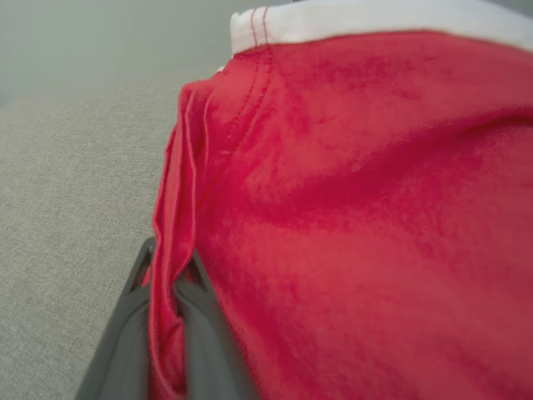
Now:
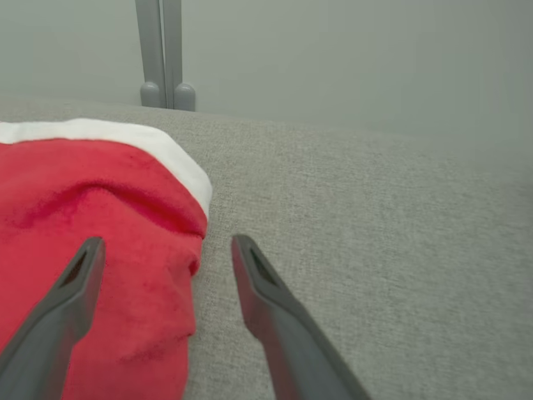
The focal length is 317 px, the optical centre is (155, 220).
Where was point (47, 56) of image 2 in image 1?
[185, 28]
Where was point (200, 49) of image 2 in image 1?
out of view
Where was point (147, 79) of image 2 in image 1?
hidden
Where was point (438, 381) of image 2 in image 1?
out of view
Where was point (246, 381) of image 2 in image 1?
out of view
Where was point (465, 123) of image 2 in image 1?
out of view
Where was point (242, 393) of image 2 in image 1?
out of view
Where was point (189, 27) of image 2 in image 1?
out of view
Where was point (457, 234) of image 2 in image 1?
out of view
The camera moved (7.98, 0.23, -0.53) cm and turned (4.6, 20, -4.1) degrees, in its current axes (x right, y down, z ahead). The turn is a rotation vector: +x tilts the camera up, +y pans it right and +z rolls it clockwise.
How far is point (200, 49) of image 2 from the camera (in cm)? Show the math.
Same point in image 1: out of view, so can't triangulate
Estimated depth ≈ 52.6 cm
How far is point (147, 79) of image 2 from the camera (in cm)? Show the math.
Same point in image 1: hidden, so can't triangulate
Estimated depth ≈ 59.5 cm
